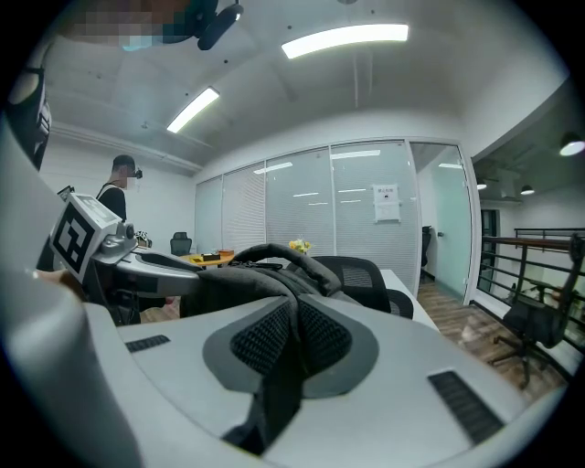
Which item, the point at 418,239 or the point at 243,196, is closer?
the point at 418,239

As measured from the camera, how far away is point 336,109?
5.573 feet

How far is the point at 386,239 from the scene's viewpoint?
5.044 feet

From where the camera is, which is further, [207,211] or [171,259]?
[207,211]

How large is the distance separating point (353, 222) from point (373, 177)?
0.646 meters

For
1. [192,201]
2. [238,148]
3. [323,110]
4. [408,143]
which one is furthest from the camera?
[192,201]

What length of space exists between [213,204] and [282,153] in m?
1.804

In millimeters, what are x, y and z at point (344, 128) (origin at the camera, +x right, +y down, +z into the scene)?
(726, -1509, 1686)

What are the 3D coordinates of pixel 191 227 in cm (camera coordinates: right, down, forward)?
(-252.5, -9.8, 291.5)

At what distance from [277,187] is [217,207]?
1.453 m

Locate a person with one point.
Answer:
(117, 191)

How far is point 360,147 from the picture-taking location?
1616 mm

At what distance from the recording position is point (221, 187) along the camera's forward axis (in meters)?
2.572

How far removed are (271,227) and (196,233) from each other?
2.158 m

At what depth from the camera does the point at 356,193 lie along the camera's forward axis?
5.454 feet

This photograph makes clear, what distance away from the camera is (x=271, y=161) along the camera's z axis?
2.132 meters

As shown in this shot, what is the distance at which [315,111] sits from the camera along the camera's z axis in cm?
182.3

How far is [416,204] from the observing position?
54.10 inches
